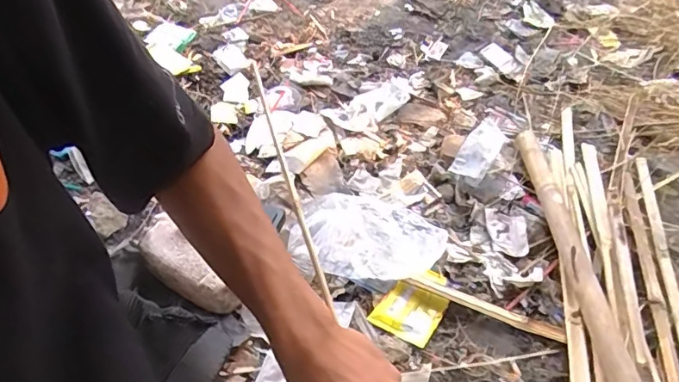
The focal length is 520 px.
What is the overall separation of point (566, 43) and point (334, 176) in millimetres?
782

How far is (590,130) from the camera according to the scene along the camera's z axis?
117.3 cm

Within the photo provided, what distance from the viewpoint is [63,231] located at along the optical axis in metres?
0.347

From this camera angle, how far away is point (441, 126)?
118.1cm

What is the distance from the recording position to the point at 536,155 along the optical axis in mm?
1034

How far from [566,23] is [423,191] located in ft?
2.538

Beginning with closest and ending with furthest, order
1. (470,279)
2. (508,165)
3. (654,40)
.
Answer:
(470,279), (508,165), (654,40)

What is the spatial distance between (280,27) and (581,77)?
0.802 metres

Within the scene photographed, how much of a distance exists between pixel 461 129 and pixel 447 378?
571 mm

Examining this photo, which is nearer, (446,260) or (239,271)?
(239,271)

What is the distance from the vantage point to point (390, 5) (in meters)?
1.484

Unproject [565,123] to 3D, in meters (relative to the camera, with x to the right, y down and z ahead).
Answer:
(0.515, -0.154, 1.183)

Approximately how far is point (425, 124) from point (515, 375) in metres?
0.598

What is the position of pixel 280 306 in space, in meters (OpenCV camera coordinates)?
(-0.046, 0.091, 0.409)

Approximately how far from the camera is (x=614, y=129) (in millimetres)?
1137

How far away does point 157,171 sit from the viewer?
425 mm

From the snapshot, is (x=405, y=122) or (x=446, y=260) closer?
(x=446, y=260)

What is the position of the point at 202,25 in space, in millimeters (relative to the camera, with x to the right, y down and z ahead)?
(-382, -464, 1455)

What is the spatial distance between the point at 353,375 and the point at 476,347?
485 millimetres

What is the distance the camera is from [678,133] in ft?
3.548

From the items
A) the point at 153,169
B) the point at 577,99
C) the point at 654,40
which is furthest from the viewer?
the point at 654,40

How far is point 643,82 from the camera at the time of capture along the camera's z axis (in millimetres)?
1243

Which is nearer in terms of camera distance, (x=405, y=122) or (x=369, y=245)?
(x=369, y=245)
